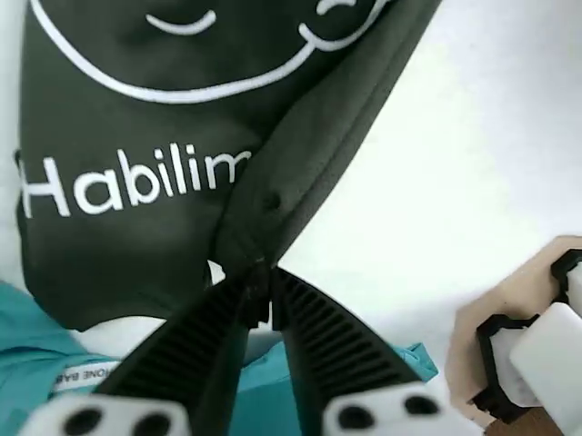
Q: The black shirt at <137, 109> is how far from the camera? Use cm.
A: 14.5
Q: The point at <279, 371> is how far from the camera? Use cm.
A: 22.1
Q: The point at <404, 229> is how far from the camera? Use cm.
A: 20.0
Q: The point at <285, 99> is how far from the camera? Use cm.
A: 15.6
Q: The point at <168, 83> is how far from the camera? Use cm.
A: 14.4
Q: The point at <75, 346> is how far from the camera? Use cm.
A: 19.1
